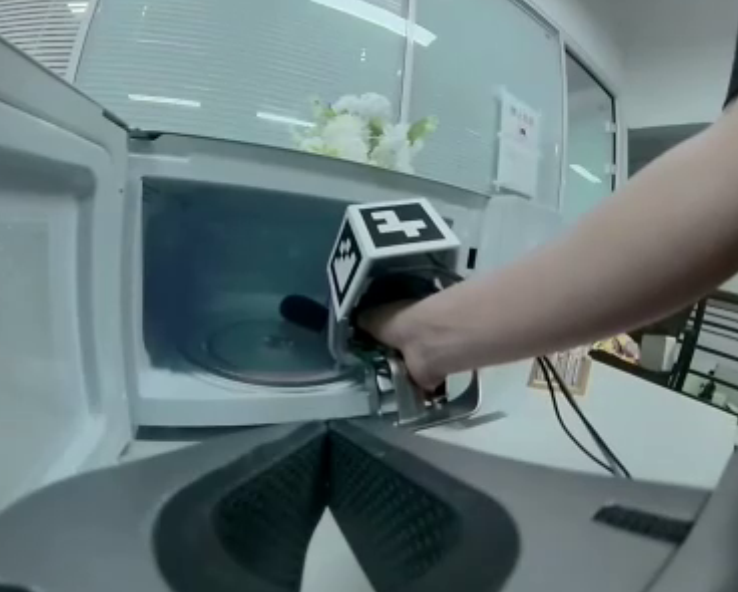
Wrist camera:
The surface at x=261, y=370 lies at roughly 11.6 inches from the camera.
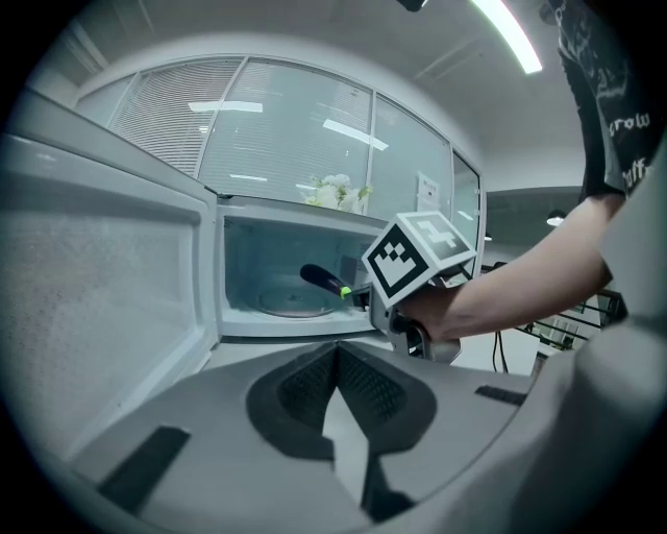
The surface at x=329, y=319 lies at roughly 12.0 inches from the camera.
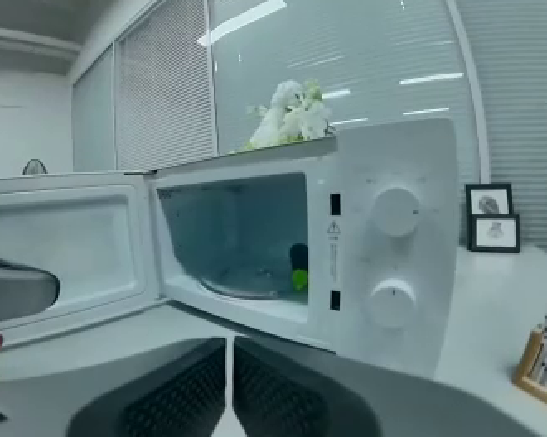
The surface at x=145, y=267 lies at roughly 15.6 inches from the camera.
